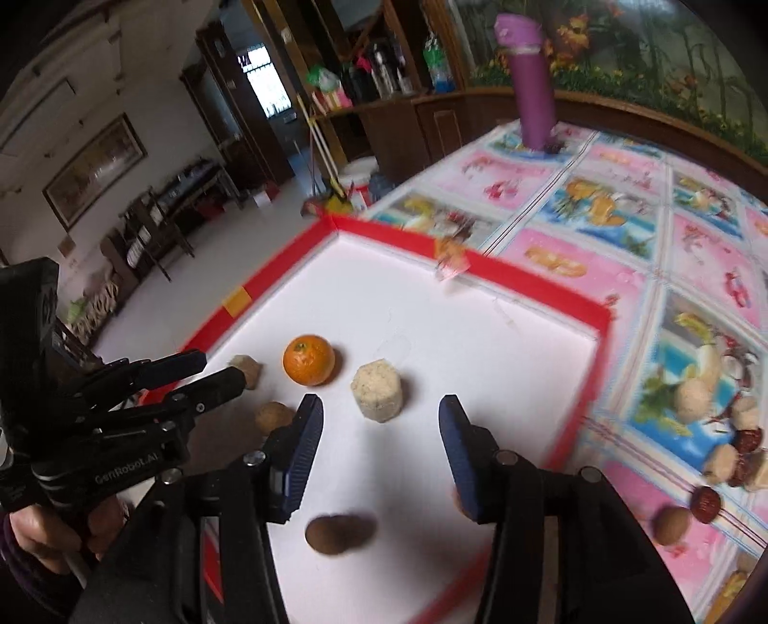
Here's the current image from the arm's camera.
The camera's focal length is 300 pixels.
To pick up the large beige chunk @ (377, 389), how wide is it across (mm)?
24 mm

